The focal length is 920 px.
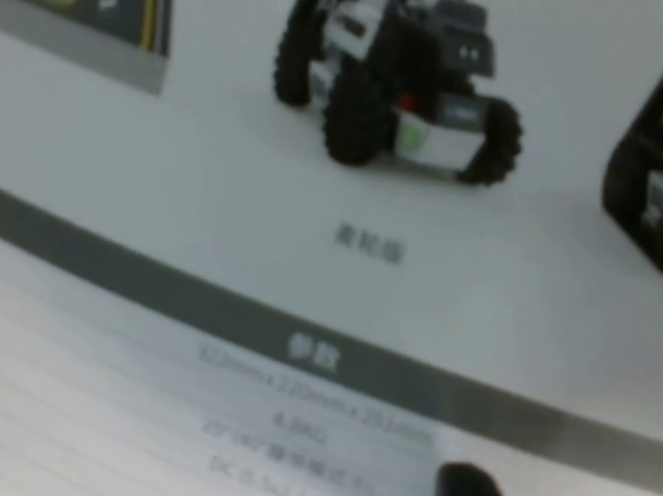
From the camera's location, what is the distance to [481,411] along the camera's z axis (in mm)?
135

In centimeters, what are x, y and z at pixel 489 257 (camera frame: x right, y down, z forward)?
(2.2, 0.1, 13.0)

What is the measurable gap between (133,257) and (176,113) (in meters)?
0.02

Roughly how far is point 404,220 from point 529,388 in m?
0.03

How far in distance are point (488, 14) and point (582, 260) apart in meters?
0.04

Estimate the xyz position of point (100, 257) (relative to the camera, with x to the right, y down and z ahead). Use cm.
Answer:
(-3.7, 0.1, 14.6)

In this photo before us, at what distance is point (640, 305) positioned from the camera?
12.7 centimetres

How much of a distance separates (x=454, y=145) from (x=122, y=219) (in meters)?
0.05

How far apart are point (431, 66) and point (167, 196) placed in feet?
0.15

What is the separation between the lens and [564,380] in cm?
13.1

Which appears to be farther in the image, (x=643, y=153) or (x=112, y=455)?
(x=112, y=455)

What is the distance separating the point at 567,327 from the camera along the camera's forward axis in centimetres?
13.0

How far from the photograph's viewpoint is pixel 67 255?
0.15 meters

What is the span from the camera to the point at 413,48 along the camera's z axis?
12.3 centimetres

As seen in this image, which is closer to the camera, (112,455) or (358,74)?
(358,74)

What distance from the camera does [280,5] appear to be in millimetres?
129

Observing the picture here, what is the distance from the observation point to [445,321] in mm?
133

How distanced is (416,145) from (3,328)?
7.8cm

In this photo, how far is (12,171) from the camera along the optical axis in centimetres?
14.9

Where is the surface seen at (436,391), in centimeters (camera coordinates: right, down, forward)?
(1.5, 2.1, 13.6)
